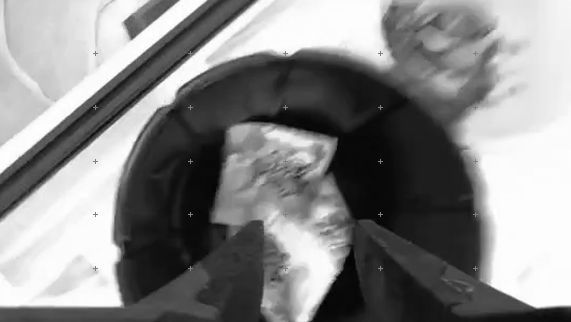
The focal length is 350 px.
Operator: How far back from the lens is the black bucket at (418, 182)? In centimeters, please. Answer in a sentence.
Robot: The camera's distance to the black bucket at (418, 182) comes out to 20.5 cm.
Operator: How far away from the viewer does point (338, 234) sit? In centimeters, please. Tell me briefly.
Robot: Point (338, 234) appears at a camera distance of 23.5 cm.
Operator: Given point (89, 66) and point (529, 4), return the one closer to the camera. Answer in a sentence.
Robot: Out of point (89, 66) and point (529, 4), closest to the camera is point (529, 4).
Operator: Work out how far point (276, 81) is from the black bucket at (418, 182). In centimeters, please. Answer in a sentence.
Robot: The straight-line distance between point (276, 81) and the black bucket at (418, 182) is 10.2 cm.
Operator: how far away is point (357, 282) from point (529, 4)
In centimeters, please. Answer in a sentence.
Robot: The vector from point (529, 4) to point (357, 282) has a length of 23.0 cm.
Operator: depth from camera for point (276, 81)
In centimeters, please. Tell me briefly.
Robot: The photo places point (276, 81) at a depth of 18.6 cm.
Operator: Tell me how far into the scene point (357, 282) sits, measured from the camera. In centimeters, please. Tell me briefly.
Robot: The depth at point (357, 282) is 25.9 cm.
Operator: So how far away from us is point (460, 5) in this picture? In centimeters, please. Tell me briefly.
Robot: The photo places point (460, 5) at a depth of 27.0 cm.
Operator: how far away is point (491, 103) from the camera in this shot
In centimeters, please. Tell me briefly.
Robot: Point (491, 103) sits 27.4 cm from the camera.
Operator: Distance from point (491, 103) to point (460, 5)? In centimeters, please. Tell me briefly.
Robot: From point (460, 5) to point (491, 103) it is 7.9 cm.
